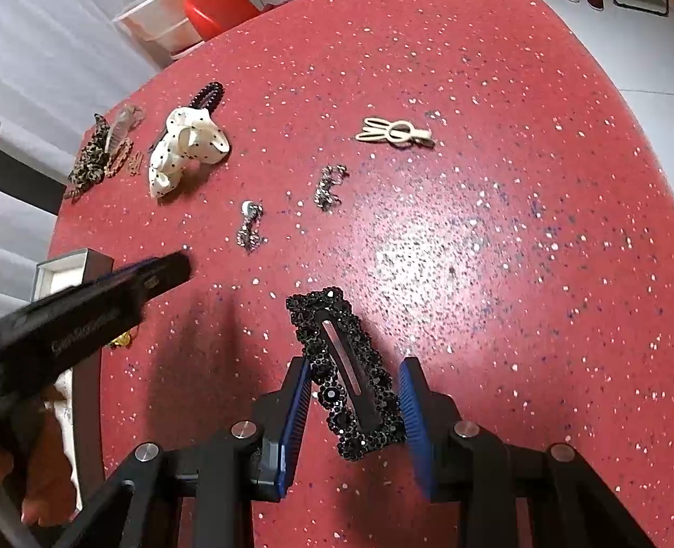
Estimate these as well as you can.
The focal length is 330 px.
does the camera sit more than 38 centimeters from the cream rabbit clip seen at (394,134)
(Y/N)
N

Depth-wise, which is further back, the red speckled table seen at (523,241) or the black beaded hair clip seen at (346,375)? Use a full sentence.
Of the red speckled table seen at (523,241) and the black beaded hair clip seen at (346,375), the more remote from the camera is the red speckled table.

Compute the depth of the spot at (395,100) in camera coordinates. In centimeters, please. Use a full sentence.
The distance from the camera to the spot at (395,100) is 22.1 centimeters.

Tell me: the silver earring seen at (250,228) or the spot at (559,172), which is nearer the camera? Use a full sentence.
Of the silver earring seen at (250,228) and the spot at (559,172), the shallower in depth is the spot at (559,172).

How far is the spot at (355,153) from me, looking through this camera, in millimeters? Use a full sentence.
The camera is separated from the spot at (355,153) by 219 millimeters.

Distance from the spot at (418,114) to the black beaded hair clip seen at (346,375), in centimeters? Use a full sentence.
The black beaded hair clip seen at (346,375) and the spot at (418,114) sit about 18.4 centimeters from each other.

